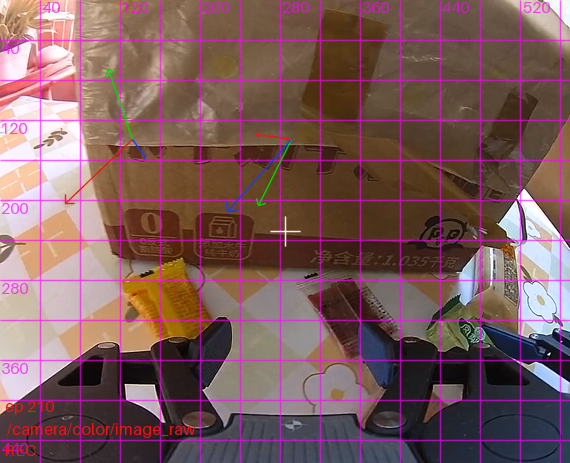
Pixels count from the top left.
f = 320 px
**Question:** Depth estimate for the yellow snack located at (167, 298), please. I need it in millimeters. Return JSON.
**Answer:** {"answer_mm": 183}

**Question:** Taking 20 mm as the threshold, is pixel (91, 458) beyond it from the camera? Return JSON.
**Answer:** {"answer": true}

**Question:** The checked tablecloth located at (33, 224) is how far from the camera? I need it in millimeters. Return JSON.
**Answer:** {"answer_mm": 211}

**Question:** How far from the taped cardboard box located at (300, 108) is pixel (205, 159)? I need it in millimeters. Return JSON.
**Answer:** {"answer_mm": 53}

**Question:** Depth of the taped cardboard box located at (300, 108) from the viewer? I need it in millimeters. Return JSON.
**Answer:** {"answer_mm": 138}

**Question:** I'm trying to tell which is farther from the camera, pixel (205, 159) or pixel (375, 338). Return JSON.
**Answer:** {"answer": "pixel (205, 159)"}

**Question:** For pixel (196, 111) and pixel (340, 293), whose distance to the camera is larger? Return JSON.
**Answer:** {"answer": "pixel (340, 293)"}

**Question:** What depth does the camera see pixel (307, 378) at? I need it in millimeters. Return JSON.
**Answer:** {"answer_mm": 177}

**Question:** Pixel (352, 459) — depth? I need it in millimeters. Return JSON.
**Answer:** {"answer_mm": 46}

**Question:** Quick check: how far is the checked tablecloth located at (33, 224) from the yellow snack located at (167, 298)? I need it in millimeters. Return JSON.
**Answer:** {"answer_mm": 151}

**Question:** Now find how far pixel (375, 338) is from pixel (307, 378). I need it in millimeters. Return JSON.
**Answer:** {"answer_mm": 85}

